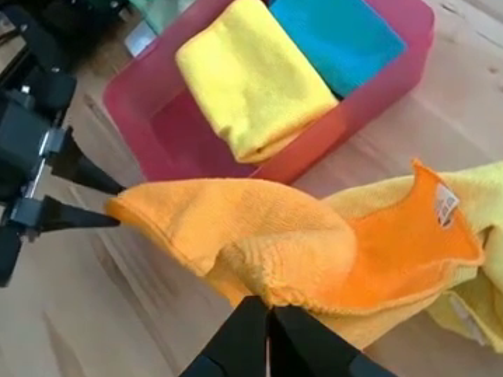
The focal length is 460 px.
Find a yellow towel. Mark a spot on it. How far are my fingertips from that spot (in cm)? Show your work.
Where the fingertips would meet: at (270, 316), depth: about 10.9 cm
Yellow towel: at (261, 91), depth: about 39.4 cm
Ahead = object depth - fingertip depth = 39.4 - 10.9 = 28.5 cm
Right of the fingertips: about 2.0 cm
Down from the fingertips: about -14.6 cm
Straight-line distance = sqrt(ahead^2 + right^2 + down^2) = sqrt(28.5^2 + 2.0^2 + (-14.6)^2) = 32.1 cm
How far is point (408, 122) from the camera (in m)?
0.379
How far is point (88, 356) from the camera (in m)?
0.459
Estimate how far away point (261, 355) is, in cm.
7.4
